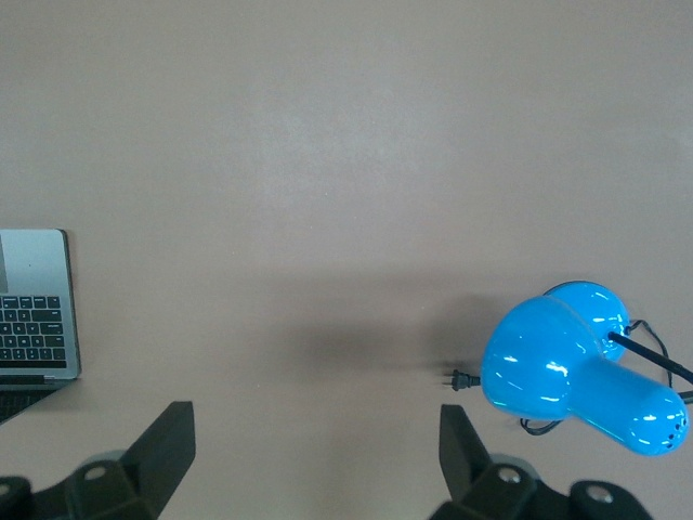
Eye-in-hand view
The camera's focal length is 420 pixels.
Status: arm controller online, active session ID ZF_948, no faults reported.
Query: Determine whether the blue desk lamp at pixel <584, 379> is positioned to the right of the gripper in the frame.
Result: yes
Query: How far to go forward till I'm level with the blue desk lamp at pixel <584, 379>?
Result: 6.3 inches
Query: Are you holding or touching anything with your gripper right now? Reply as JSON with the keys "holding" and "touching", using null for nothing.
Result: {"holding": null, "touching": null}
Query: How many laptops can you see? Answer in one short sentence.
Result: I can see one laptop, partly in view.
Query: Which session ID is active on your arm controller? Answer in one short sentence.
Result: The active session ID is ZF_948.
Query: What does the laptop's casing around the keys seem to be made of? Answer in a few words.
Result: Silver-grey metal, apparently aluminium
